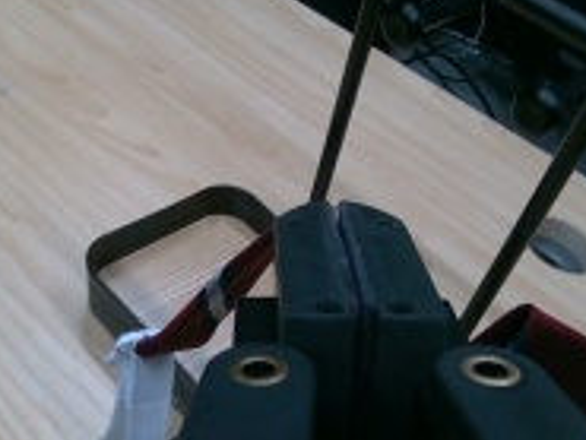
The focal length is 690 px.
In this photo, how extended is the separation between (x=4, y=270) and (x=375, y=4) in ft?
0.697

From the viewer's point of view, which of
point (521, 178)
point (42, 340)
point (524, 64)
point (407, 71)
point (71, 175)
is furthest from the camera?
point (524, 64)

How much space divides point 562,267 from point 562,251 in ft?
0.046

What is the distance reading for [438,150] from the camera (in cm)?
48.1

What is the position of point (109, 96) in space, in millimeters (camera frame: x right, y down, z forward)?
(-120, -80, 448)

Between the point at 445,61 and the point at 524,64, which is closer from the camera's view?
the point at 524,64

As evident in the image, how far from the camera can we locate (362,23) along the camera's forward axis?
26.3 cm

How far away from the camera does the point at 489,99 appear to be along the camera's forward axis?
1820 mm

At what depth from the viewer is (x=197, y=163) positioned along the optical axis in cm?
41.8

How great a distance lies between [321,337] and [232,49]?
0.465 m

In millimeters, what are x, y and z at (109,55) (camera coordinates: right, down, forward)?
(-129, -115, 481)

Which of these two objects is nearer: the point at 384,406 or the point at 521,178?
the point at 384,406

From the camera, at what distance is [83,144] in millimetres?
408

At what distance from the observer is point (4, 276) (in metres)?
0.328

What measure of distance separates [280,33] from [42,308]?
319mm

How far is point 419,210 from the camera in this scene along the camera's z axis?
0.429m

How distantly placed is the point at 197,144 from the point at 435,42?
1684 mm

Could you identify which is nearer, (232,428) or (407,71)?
(232,428)

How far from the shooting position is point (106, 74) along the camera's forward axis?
1.521 ft

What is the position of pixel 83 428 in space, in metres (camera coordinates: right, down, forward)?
(-0.087, 0.087, 0.281)

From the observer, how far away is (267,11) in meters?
0.573

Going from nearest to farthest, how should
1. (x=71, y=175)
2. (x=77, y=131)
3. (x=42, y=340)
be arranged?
(x=42, y=340), (x=71, y=175), (x=77, y=131)

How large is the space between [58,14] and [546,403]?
0.509 meters
